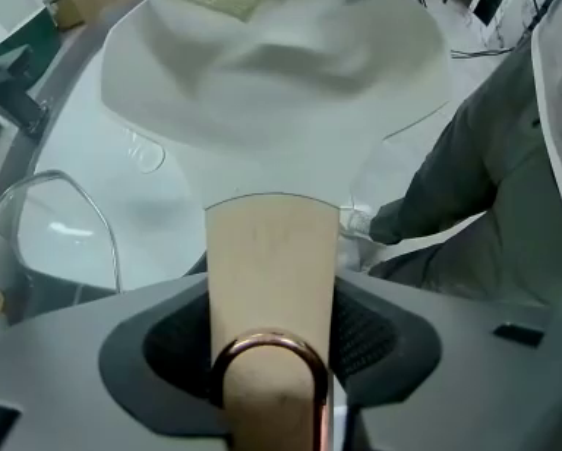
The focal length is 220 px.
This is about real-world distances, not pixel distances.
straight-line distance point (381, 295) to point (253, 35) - 27.1 centimeters
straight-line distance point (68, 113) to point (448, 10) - 338.0 centimeters
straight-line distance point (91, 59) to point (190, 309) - 49.2 centimeters
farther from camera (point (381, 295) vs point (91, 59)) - Point (91, 59)
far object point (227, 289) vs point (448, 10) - Point (448, 10)
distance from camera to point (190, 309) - 9.0 centimeters
